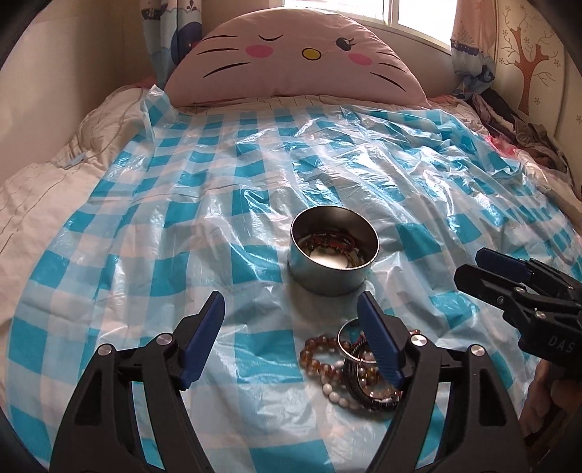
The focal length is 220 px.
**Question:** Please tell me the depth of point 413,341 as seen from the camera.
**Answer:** It's roughly 70 mm from the lens.

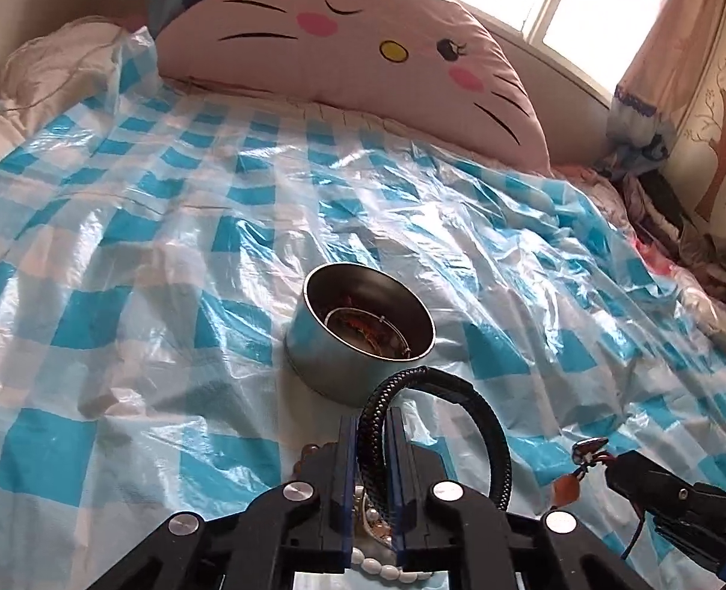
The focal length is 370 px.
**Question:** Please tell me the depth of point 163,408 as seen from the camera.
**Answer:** It's roughly 177 mm from the lens.

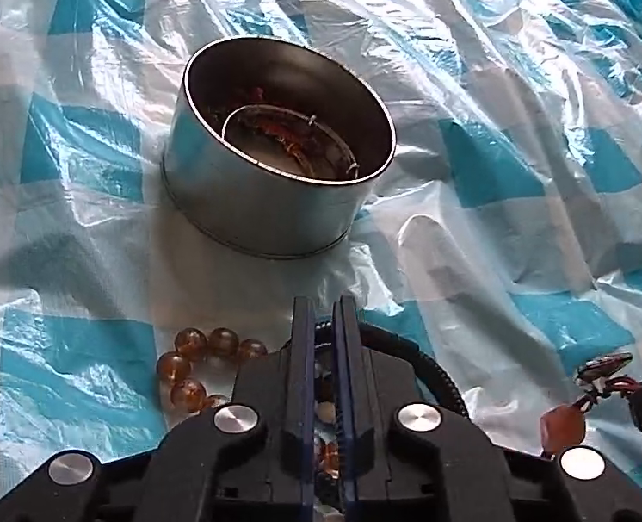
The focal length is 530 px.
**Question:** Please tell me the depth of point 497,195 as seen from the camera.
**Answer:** It's roughly 283 mm from the lens.

